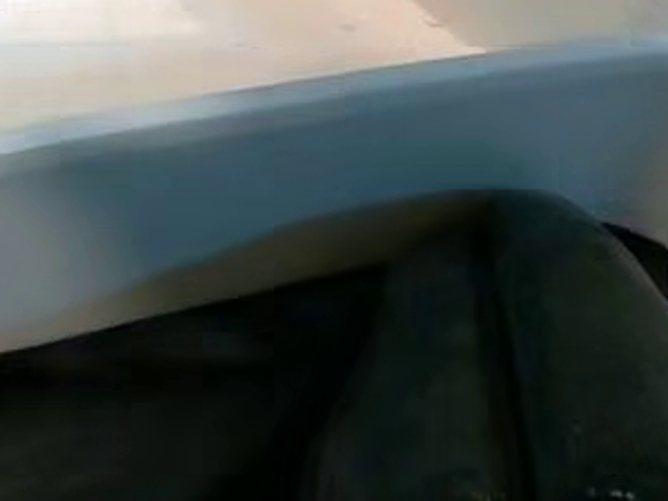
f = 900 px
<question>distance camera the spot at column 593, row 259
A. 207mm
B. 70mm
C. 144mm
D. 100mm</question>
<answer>B</answer>
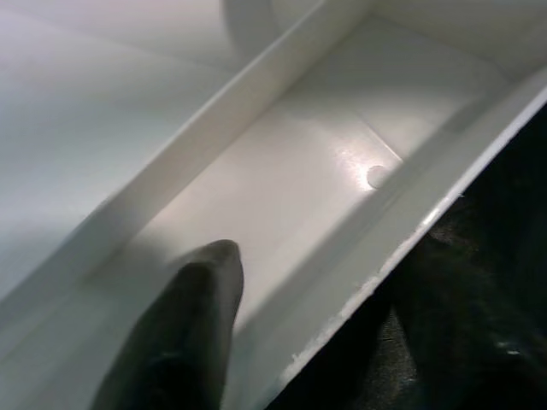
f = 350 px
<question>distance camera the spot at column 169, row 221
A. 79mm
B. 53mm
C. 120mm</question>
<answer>C</answer>
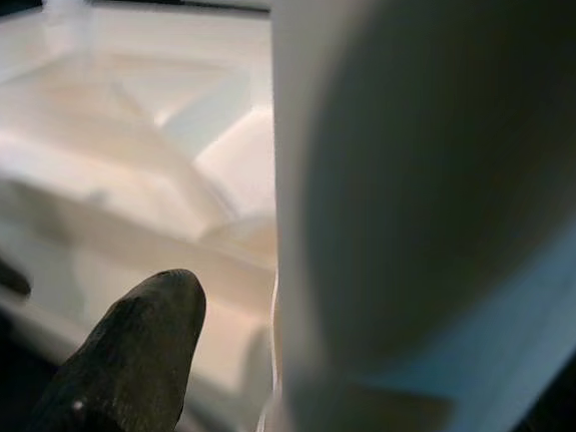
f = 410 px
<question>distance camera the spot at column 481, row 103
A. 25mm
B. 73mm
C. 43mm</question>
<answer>B</answer>
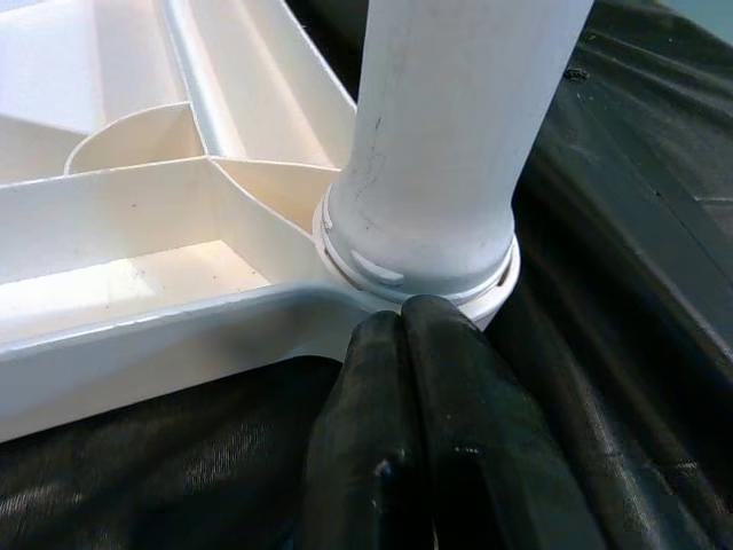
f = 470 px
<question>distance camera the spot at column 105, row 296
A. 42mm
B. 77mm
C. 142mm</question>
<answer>C</answer>
